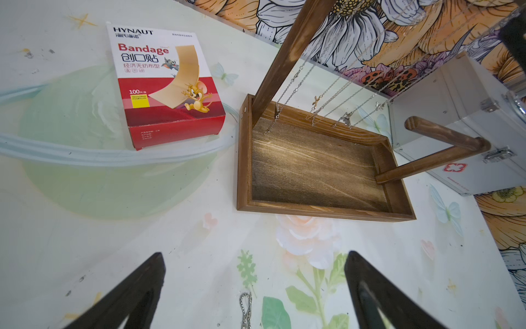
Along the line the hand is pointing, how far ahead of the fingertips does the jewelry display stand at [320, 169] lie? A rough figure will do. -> 0.21 m.
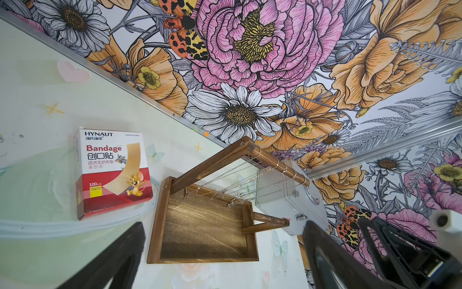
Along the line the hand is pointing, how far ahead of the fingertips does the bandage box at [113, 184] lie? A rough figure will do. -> 0.15 m.
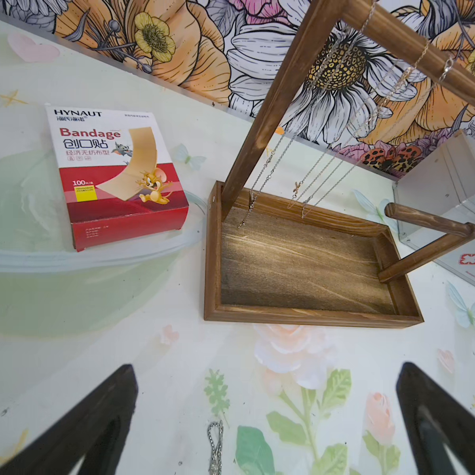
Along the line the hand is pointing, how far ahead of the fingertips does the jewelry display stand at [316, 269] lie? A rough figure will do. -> 0.25 m.
